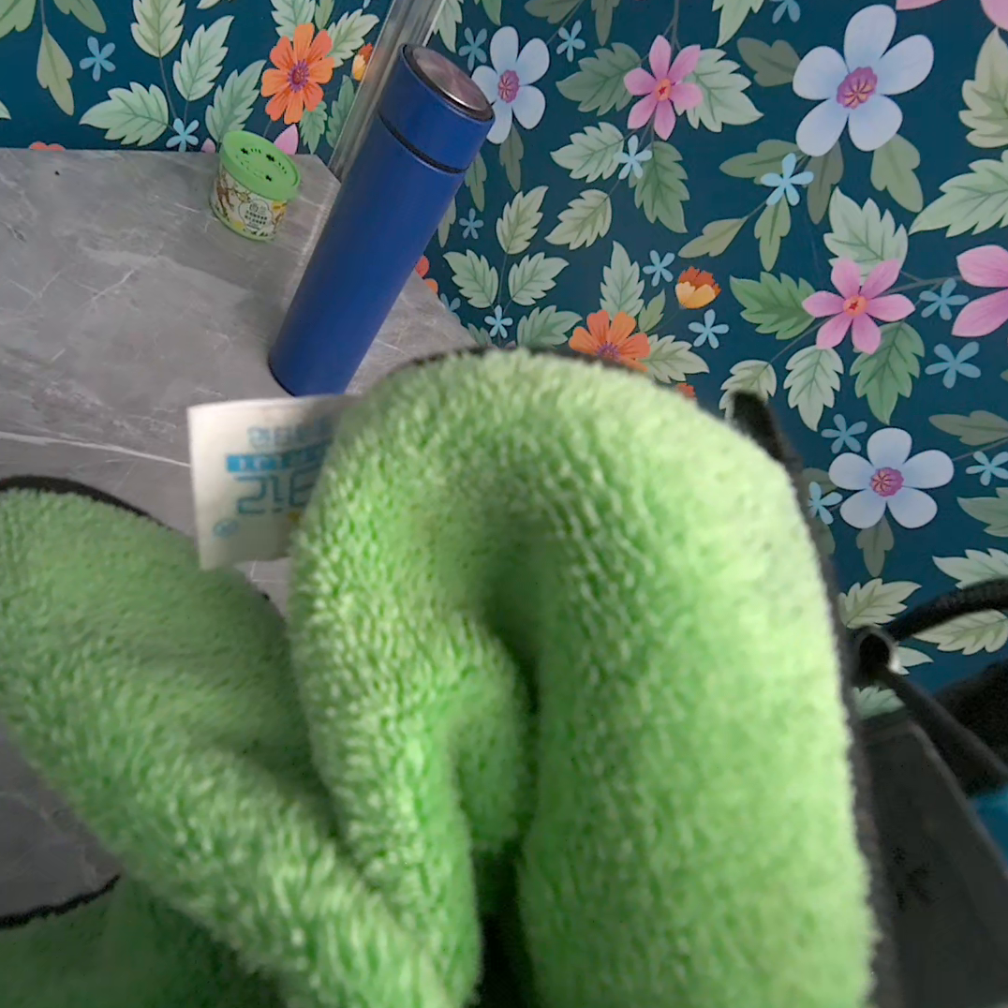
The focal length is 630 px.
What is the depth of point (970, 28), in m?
0.417
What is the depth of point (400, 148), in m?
0.362
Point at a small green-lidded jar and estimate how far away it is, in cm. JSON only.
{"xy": [259, 175], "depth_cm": 52.4}
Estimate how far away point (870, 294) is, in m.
0.498
